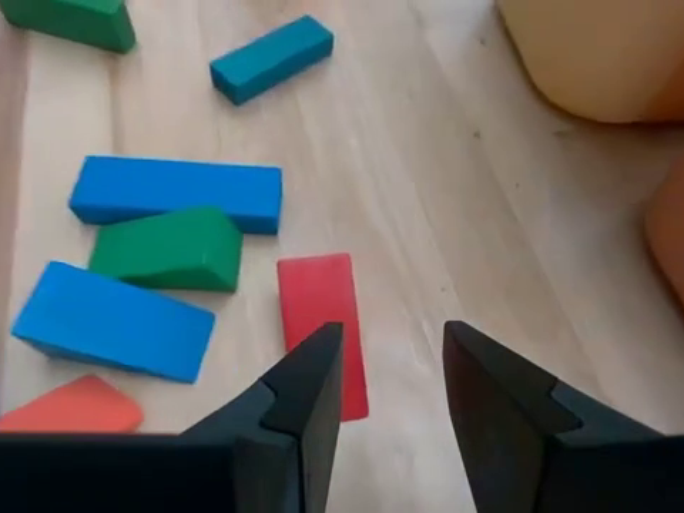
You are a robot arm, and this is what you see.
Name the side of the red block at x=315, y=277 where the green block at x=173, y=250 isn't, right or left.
right
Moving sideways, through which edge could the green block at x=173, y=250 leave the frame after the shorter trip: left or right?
left
